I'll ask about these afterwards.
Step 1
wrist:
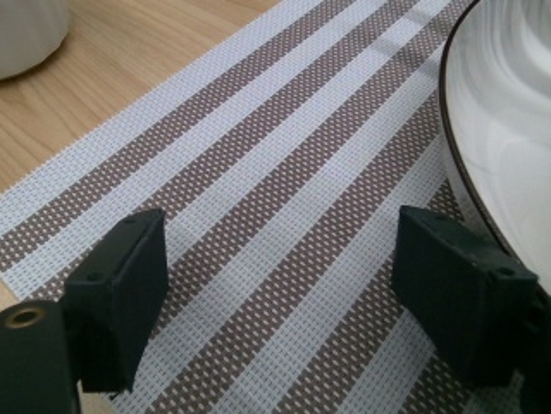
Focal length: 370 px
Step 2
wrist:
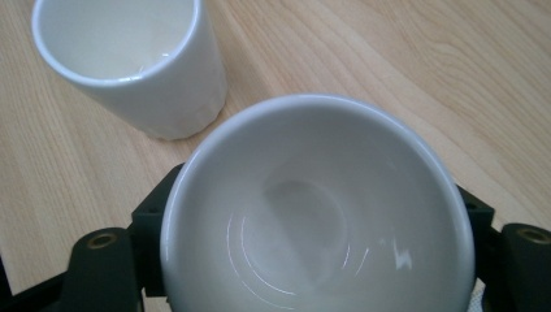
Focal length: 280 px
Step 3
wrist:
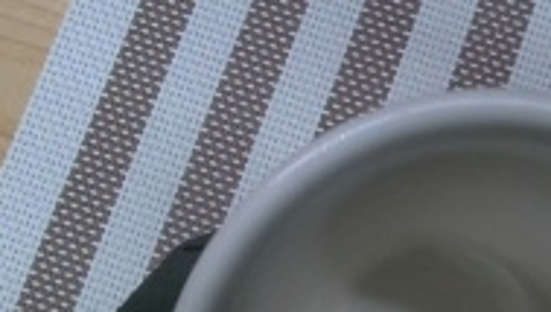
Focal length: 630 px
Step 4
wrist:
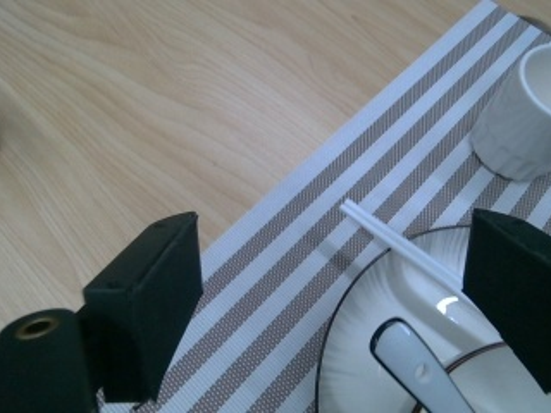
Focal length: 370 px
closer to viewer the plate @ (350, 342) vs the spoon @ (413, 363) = The spoon
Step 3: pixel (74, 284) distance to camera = 5 in
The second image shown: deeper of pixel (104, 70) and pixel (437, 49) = Pixel (437, 49)
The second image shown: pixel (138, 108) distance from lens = 4 in
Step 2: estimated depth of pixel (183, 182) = 3 in
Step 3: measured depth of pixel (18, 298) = 5 in
